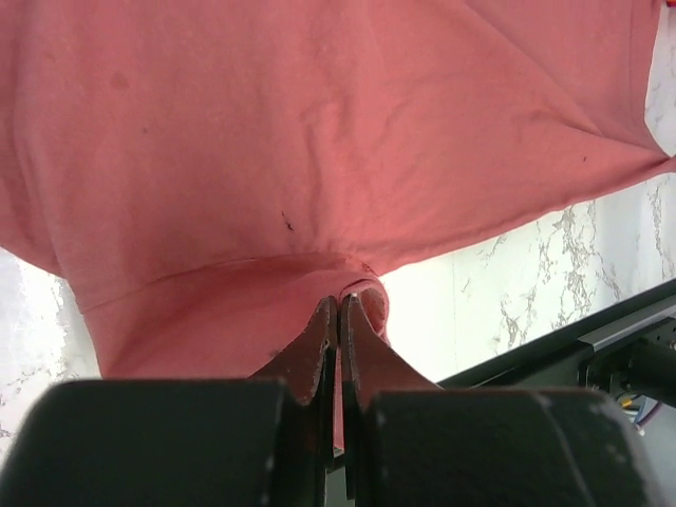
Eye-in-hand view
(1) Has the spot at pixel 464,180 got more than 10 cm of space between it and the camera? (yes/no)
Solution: Yes.
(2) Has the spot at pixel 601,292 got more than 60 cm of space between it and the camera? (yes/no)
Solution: No.
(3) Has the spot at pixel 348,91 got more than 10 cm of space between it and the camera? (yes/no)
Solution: Yes.
